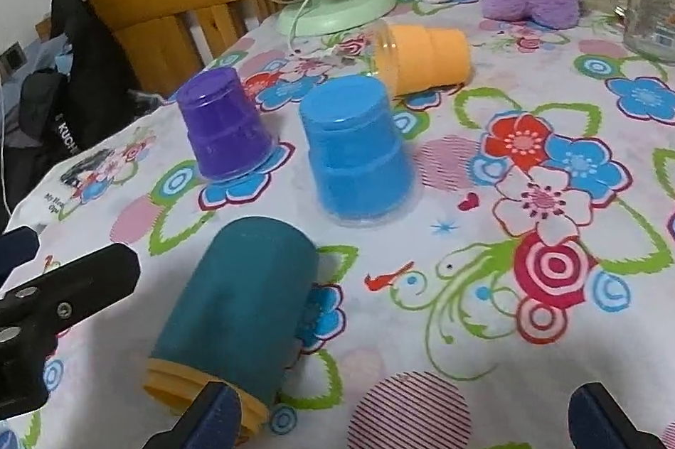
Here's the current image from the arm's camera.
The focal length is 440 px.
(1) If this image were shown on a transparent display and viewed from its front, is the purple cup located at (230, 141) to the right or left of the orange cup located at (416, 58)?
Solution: Left.
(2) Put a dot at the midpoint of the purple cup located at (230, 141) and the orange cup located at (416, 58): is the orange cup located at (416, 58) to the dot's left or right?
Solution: Right.
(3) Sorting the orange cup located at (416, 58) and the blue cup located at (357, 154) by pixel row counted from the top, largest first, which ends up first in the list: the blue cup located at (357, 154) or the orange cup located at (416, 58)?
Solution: The blue cup.
